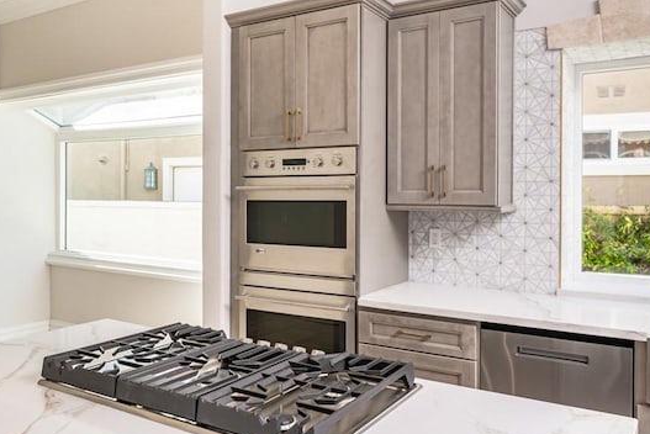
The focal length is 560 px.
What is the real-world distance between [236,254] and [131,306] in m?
1.73

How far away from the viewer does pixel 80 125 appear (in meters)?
4.67

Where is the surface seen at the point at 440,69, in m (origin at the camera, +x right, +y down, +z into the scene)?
(0.54, -0.68, 2.54)

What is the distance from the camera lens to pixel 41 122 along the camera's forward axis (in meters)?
4.78

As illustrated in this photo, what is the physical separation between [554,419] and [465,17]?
191cm

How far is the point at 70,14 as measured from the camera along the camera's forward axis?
13.4ft

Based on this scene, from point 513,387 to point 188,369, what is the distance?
143cm

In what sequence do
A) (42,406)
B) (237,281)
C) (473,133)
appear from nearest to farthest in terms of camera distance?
(42,406)
(473,133)
(237,281)

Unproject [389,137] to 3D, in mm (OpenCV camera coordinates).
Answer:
(316, -392, 2715)

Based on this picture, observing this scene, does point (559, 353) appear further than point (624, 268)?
No

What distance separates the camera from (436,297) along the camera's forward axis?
2.53 meters

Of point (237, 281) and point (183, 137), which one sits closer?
point (237, 281)

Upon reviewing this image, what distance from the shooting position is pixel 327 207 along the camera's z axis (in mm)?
2605

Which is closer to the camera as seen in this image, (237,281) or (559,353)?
(559,353)

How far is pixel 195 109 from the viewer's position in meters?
3.87

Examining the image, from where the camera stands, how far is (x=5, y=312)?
15.1ft

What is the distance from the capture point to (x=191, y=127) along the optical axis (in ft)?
12.8

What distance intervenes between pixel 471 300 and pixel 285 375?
4.90ft

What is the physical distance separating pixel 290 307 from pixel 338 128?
0.90 metres

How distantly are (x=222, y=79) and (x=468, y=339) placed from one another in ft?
5.79

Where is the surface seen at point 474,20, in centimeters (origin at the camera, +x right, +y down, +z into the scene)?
(67, -88, 244)

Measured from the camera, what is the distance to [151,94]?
3811 mm

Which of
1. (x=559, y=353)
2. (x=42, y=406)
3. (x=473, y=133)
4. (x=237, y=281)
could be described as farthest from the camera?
(x=237, y=281)
